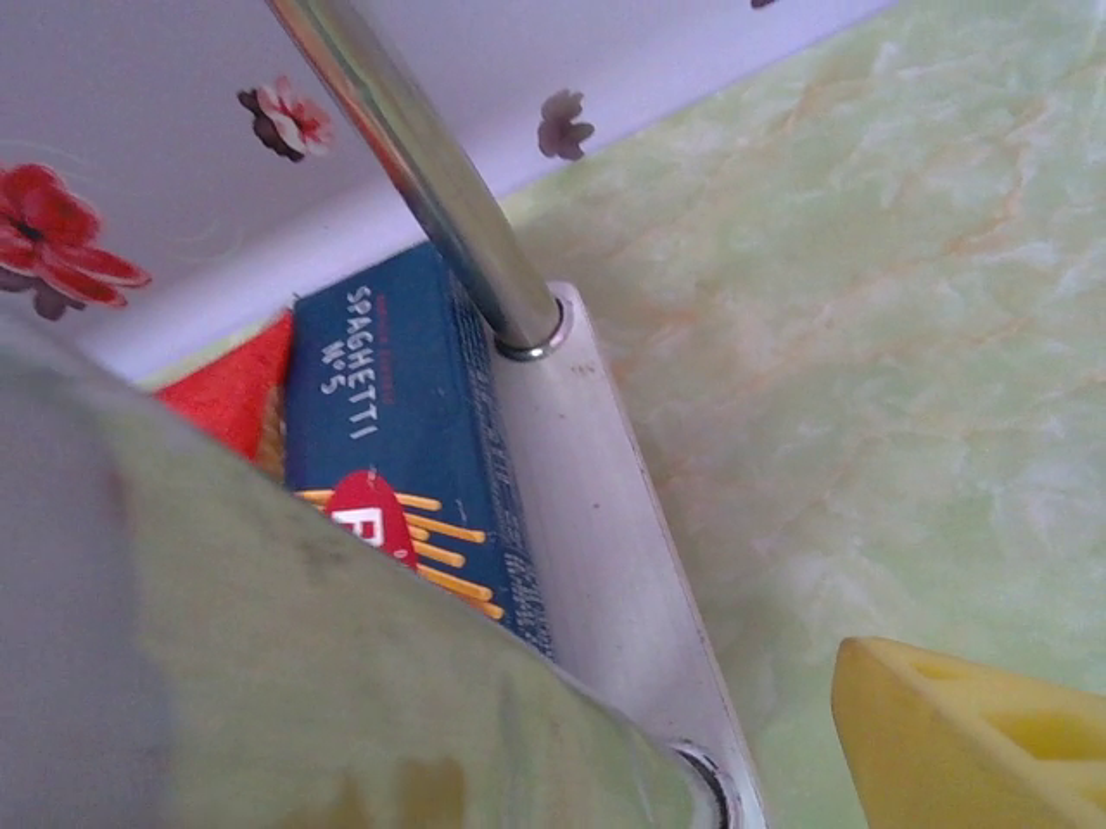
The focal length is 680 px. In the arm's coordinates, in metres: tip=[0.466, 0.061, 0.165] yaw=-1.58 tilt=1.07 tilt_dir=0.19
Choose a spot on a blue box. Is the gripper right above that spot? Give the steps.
Blue box: at (389, 468)
Spot straight below the gripper: (703, 759)
Offset right in the picture ≈ -0.069 m
Offset up in the picture ≈ 0.072 m
Picture right, in the arm's axes = (cos(yaw), sin(yaw)) = (cos(-1.58), sin(-1.58)) = (-0.009, -1.000)
Picture up, in the arm's axes = (-sin(yaw), cos(yaw)) = (1.000, -0.009)
Move = offset right · picture right + offset up · picture up = -0.069 · (-0.009, -1.000) + 0.072 · (1.000, -0.009) = (0.073, 0.068) m
Goal = tip + move = (0.466, 0.061) + (0.073, 0.068) = (0.539, 0.129) m
Length of the move = √(0.073² + 0.068²) = 0.100 m
Lined up (within 0.02 m)? 0.100 ≥ 0.02, so no
